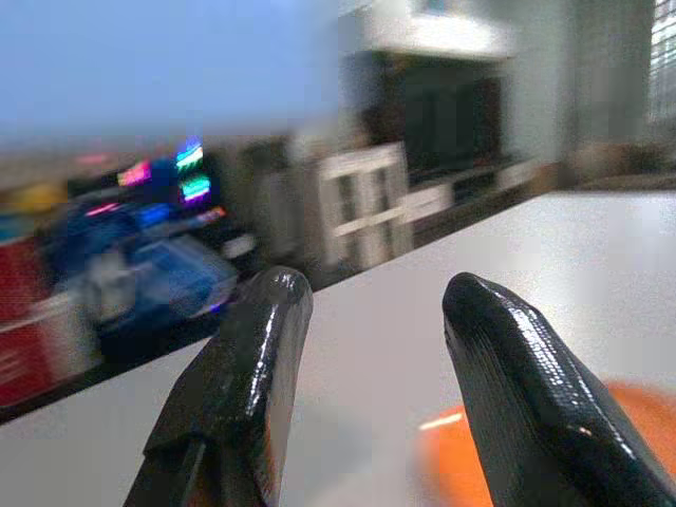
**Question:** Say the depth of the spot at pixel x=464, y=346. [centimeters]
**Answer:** Close to 8.5cm.

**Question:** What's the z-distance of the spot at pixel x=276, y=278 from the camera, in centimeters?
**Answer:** 8.7cm or so.

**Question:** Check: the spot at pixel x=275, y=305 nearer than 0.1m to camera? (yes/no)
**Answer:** Yes

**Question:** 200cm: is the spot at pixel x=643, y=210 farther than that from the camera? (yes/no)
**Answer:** No

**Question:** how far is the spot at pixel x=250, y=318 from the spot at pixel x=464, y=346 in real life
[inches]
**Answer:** roughly 1.6in

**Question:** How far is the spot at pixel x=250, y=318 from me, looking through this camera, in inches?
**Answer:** Looks like 2.9in.

